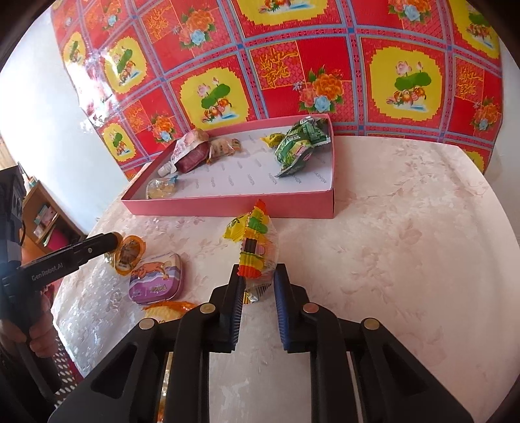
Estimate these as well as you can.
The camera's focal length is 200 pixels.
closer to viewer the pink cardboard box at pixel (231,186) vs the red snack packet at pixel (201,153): the pink cardboard box
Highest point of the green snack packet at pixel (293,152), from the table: 4.2 centimetres
